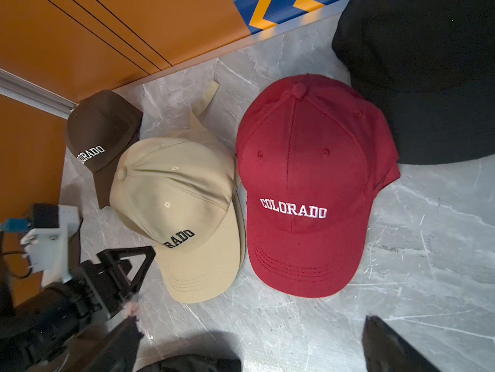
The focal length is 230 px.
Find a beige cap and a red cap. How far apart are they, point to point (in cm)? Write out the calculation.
Beige cap: pixel (173, 190), depth ≈ 31.6 cm
Red cap: pixel (317, 154), depth ≈ 22.5 cm
Difference across the image ≈ 17.6 cm
Depth difference = 31.6 - 22.5 = 9.1 cm
Straight-line distance = √(difference across the image² + depth difference²) = √(17.6² + 9.1²) = 19.8 cm
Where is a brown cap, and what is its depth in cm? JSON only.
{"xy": [105, 119], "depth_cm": 46.4}
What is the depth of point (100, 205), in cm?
52.4
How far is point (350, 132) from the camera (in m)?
0.23
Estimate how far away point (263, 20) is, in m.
0.42
